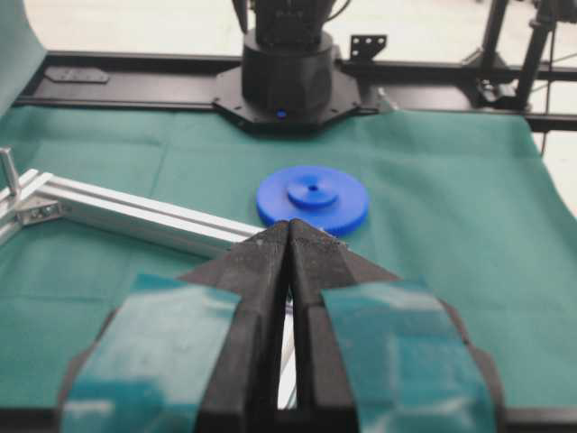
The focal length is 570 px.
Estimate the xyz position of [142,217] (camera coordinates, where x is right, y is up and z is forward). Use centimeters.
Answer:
(-11.7, -0.4, 49.6)

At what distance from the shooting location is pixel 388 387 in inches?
2.19

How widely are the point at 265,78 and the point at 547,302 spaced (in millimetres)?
388

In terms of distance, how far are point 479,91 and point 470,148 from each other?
18.5cm

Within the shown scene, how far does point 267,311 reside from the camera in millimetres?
76

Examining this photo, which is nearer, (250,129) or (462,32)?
(250,129)

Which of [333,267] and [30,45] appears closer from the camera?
[333,267]

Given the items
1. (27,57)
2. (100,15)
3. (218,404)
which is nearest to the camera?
(218,404)

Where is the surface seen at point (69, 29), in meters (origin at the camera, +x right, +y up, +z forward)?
(-1.026, 0.902, 2.812)

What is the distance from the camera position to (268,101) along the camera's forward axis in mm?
685

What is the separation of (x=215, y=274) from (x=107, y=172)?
545mm

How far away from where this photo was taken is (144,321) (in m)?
0.064

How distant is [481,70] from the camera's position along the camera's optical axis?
2.732 feet

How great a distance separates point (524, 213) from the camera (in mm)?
559

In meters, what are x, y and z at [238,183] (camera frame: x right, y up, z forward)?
(-0.041, 0.030, 0.593)

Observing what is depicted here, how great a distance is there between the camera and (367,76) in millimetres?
825

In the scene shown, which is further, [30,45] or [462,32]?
[462,32]

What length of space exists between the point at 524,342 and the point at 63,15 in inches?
119.61

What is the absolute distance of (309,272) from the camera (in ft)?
0.276

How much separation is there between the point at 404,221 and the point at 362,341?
0.496 metres

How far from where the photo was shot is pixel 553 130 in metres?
0.767

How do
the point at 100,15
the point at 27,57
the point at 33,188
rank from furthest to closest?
the point at 100,15
the point at 27,57
the point at 33,188

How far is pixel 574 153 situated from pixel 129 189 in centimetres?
196.4
